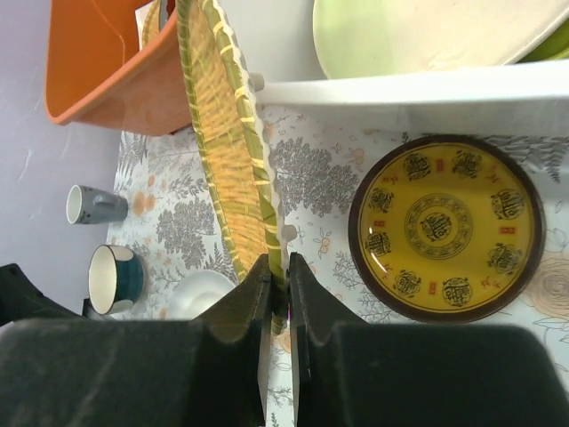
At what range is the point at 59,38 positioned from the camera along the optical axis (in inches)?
20.04

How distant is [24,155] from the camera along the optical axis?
62.5 cm

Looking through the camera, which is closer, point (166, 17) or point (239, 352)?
point (239, 352)

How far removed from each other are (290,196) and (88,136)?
51.7 cm

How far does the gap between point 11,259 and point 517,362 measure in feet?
2.632

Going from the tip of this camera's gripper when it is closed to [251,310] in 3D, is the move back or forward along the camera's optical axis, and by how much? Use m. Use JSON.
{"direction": "back", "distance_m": 0.063}

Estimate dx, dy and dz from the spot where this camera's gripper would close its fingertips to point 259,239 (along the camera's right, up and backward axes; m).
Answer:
(-0.013, 0.006, -0.053)

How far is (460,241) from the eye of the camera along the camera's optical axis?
277 millimetres

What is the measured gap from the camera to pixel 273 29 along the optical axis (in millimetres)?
286

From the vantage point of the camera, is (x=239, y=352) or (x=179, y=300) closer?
(x=239, y=352)

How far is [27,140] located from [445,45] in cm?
69.9

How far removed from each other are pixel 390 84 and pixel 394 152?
6.62 inches

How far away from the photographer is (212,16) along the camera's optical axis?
5.23 inches

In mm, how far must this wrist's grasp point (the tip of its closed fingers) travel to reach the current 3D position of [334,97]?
83

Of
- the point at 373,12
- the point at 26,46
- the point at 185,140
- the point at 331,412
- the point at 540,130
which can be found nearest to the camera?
the point at 331,412

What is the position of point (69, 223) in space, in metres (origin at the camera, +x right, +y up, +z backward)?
(-0.433, -0.012, -0.697)

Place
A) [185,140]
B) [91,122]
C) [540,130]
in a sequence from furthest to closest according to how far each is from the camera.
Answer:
[185,140] → [91,122] → [540,130]

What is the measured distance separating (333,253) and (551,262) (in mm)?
179

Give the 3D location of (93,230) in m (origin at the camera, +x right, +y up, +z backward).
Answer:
(-0.403, -0.028, -0.732)

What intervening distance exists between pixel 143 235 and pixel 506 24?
581 mm

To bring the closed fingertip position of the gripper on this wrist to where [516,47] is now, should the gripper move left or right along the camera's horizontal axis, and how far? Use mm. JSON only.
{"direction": "right", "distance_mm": 125}

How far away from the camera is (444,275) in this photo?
28.2cm

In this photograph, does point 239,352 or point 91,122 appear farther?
point 91,122

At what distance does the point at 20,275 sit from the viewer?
317mm

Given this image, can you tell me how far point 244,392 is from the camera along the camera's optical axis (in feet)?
0.188

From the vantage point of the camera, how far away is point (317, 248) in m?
0.370

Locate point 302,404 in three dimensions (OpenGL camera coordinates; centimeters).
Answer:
(0.3, -3.5, -6.4)
